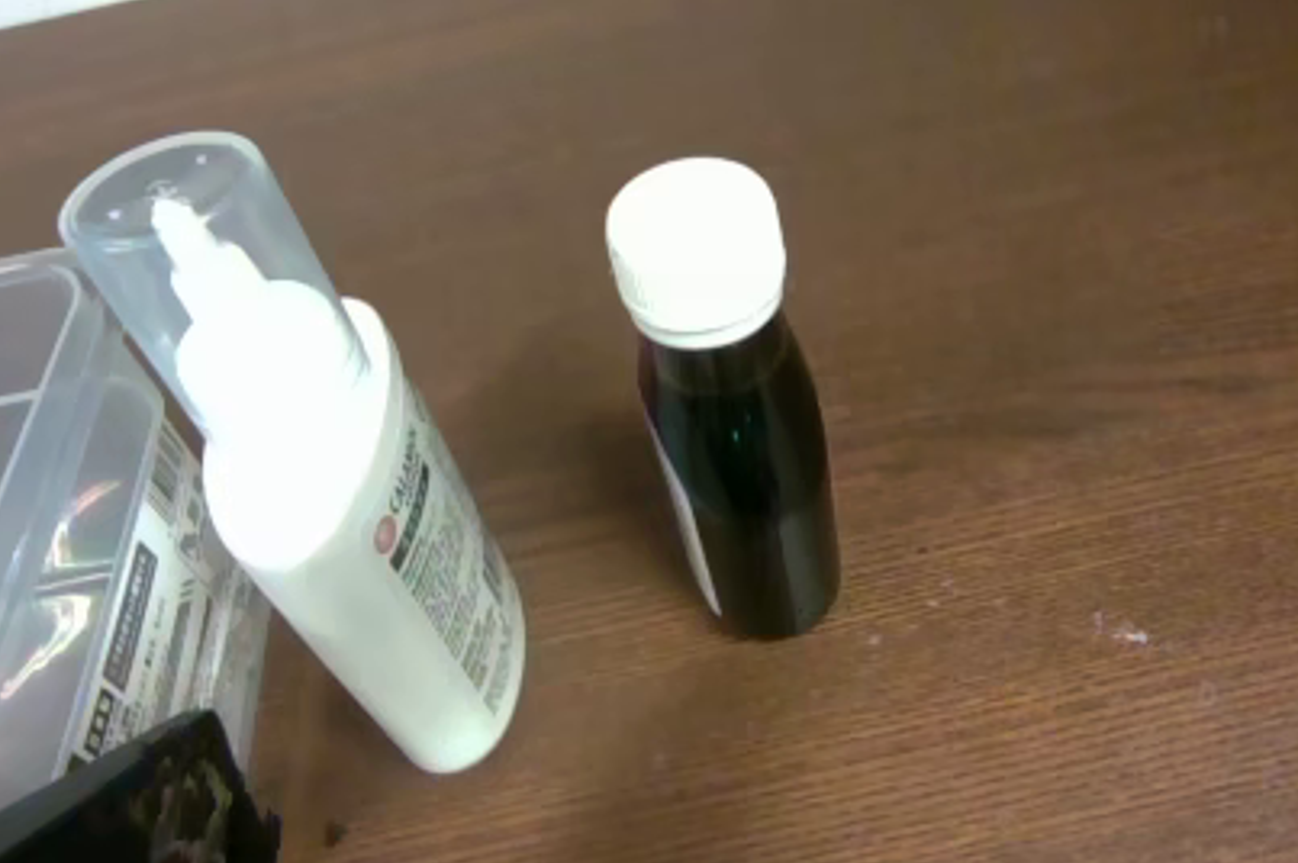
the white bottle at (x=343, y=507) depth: 6.6 in
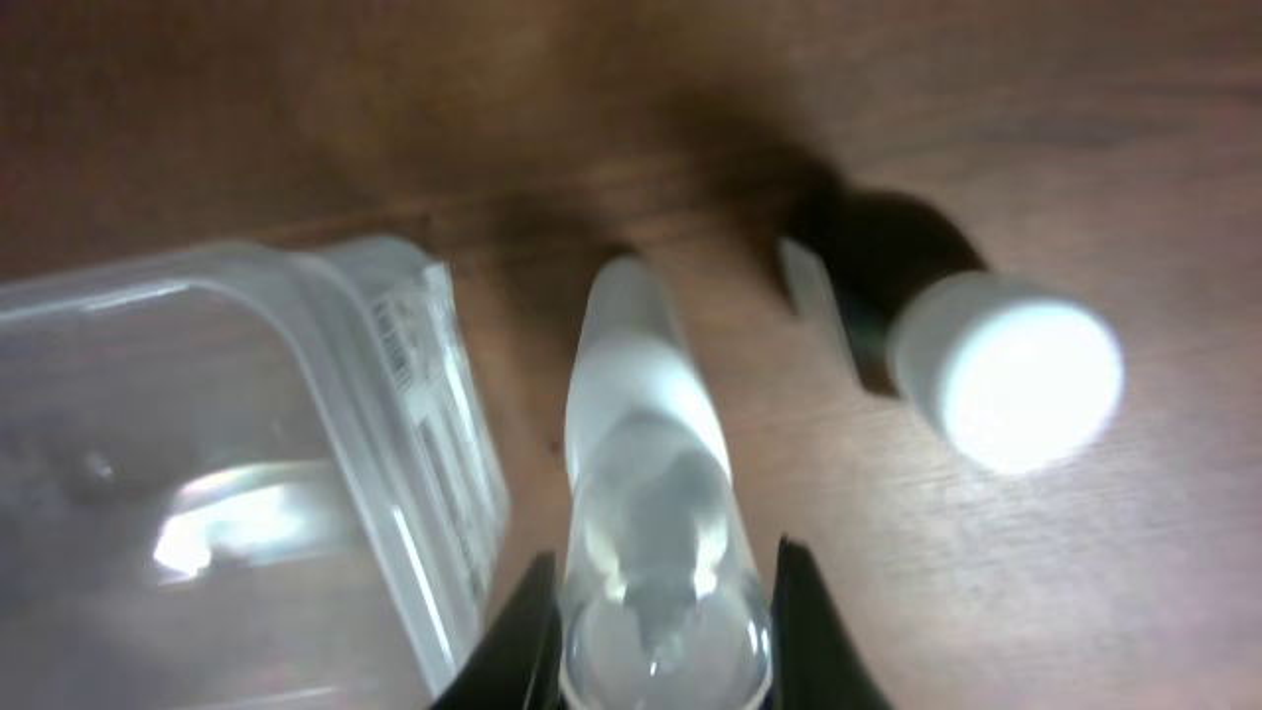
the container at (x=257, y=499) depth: 9.6 in
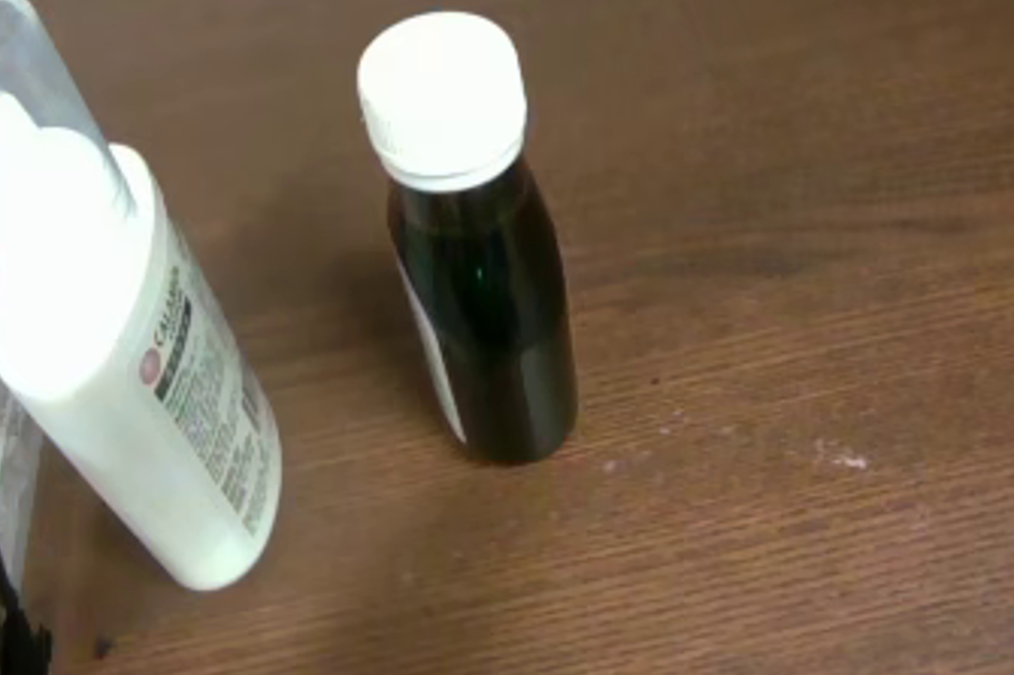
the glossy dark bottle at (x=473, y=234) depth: 7.5 in
